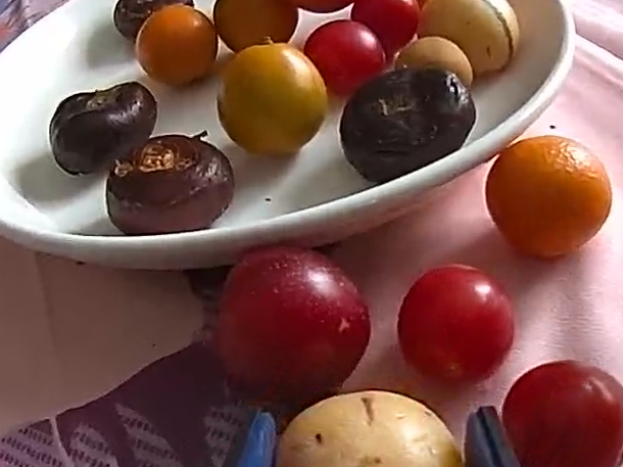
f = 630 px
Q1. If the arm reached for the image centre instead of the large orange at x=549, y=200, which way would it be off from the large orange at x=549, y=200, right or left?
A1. left

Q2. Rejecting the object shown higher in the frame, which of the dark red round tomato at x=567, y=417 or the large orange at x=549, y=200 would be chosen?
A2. the dark red round tomato

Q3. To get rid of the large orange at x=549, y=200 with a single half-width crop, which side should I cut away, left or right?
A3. right

